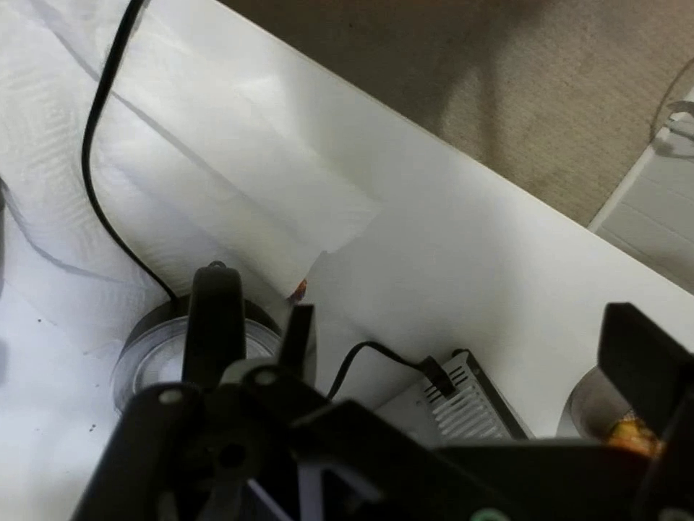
distance camera pixel (570,403) 65.8 cm
Find the distance between the kettle at (141,366) and the camera. 44.8 cm
does pixel (650,157) exceed 100 cm in distance from the camera yep
